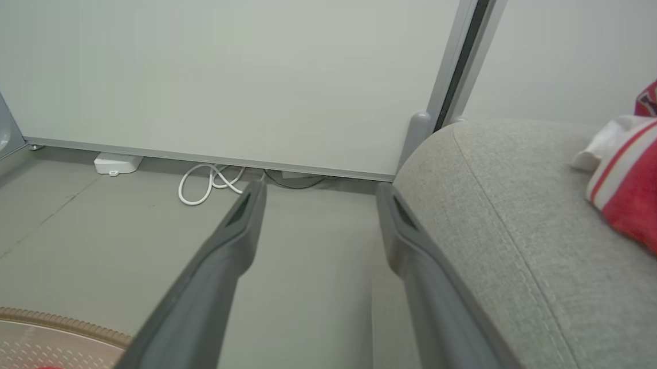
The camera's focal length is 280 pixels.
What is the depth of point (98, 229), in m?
0.553
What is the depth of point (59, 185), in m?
0.644
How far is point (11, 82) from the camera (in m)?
0.577
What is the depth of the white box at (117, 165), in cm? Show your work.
Real size ~ 10.1 cm
Edge pixels: (94, 163), (137, 167)
Apparent size = sqrt((137 - 94)**2 + (167 - 163)**2) = 43 px
Distance = focal length * real size / apparent size = 280 * 10.1 / 43 = 65.8 cm
